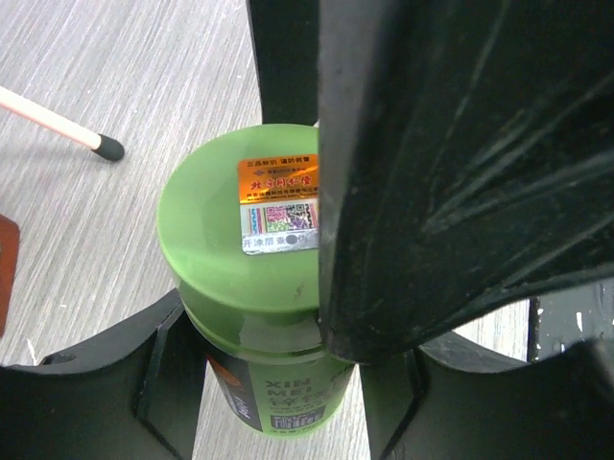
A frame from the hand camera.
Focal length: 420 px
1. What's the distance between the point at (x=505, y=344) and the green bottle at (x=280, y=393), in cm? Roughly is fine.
27 cm.
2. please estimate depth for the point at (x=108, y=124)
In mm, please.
396 mm.
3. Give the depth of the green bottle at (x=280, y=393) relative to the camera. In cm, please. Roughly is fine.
10 cm.
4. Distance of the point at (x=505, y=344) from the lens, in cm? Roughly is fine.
32 cm.
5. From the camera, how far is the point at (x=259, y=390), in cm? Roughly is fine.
10 cm.
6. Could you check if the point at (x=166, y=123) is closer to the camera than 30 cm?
No.
